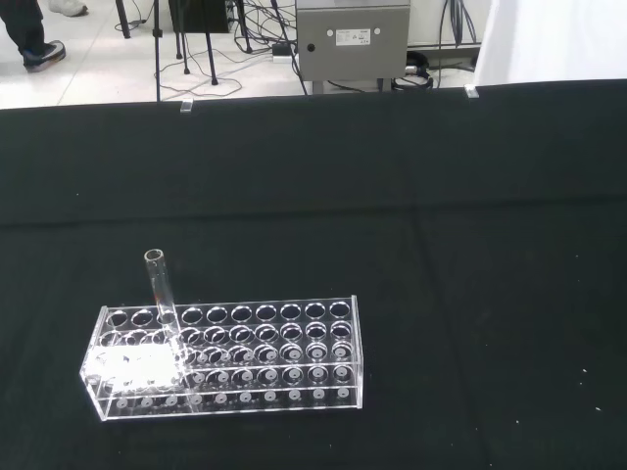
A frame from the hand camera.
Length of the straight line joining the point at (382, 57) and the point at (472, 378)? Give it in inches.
67.6 inches

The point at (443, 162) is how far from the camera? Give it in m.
0.891 metres

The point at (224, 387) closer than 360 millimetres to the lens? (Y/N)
N

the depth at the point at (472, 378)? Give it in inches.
23.5 inches

